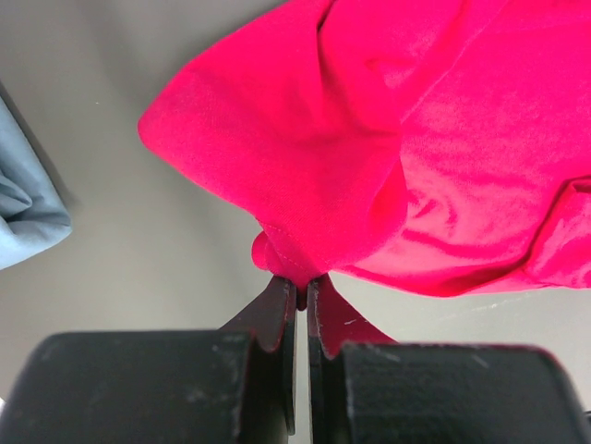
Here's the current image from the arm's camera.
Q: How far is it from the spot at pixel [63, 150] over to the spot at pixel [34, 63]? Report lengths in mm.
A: 51 mm
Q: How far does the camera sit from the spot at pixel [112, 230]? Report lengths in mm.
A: 257 mm
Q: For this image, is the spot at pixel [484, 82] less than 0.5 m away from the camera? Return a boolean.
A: true
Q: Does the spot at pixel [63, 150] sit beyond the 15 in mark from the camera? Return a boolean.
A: false
